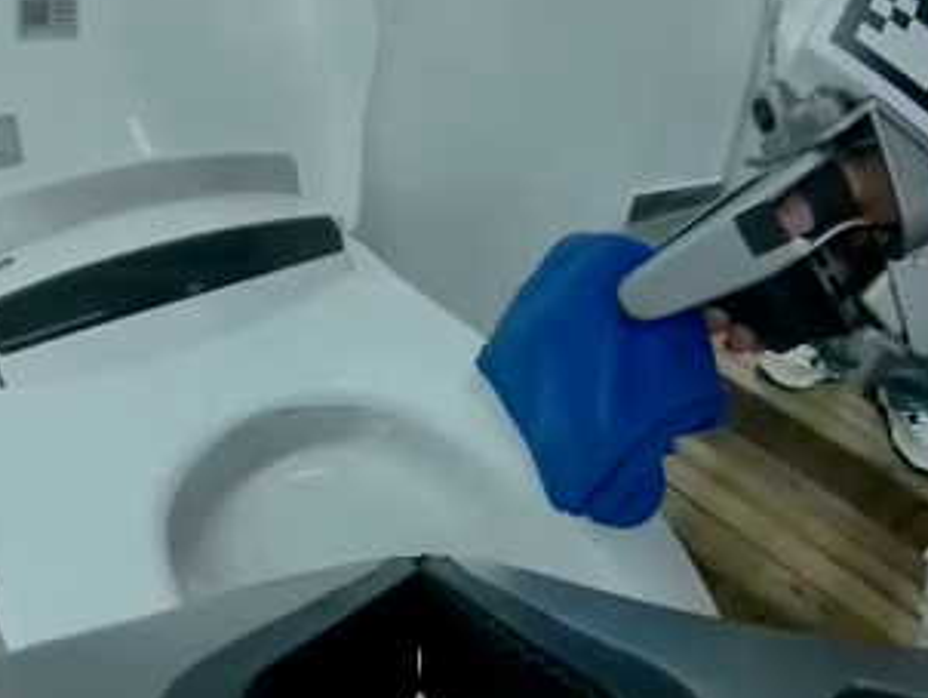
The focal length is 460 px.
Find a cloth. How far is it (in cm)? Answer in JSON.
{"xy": [600, 382], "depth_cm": 20.8}
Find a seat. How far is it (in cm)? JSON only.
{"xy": [149, 428], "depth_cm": 28.4}
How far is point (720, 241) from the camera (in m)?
0.171
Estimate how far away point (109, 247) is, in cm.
32.5
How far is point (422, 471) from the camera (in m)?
0.407
